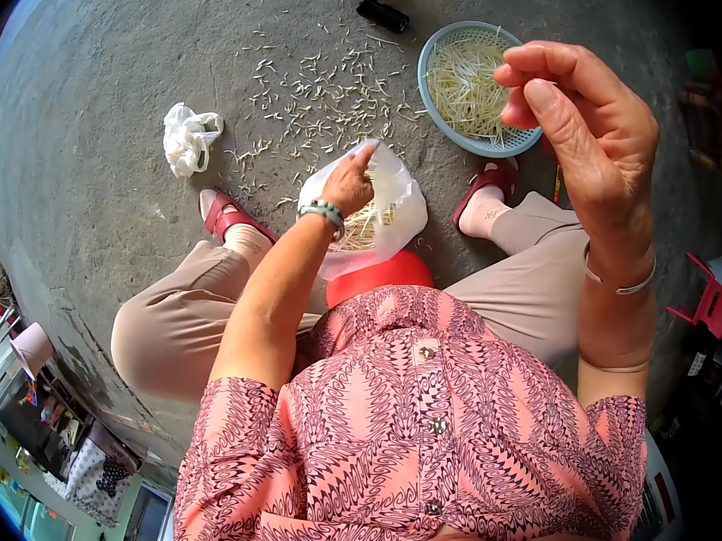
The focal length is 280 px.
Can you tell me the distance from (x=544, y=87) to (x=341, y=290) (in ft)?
1.829

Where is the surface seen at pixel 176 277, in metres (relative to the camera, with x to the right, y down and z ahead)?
(-0.242, 0.010, 0.305)

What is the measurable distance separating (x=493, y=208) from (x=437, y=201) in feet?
0.457

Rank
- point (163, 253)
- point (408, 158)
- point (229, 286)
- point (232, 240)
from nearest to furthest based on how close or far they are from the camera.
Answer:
point (229, 286)
point (232, 240)
point (408, 158)
point (163, 253)

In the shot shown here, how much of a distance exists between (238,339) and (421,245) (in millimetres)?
497

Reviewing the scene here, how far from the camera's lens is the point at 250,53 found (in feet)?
1.444

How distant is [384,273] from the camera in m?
0.567

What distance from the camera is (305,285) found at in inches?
12.68

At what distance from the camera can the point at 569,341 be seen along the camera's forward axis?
0.268 m

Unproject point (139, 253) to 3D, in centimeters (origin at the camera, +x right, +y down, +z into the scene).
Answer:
(-69.8, -5.1, 66.8)

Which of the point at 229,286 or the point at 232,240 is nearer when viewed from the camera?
the point at 229,286

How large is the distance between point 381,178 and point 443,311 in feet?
0.922

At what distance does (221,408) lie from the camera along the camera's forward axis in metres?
0.175

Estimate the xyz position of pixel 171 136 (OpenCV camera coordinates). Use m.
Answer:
(-0.458, -0.323, 0.495)

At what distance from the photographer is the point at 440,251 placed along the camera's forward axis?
0.653 m

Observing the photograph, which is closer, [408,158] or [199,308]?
[199,308]

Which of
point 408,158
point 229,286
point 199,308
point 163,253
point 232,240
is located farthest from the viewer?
point 163,253

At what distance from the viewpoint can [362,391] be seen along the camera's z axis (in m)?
0.186

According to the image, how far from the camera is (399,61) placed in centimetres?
46.6

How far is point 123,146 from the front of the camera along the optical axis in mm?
522

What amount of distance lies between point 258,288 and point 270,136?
0.425m

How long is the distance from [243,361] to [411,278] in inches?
17.31

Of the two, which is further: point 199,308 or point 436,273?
point 436,273
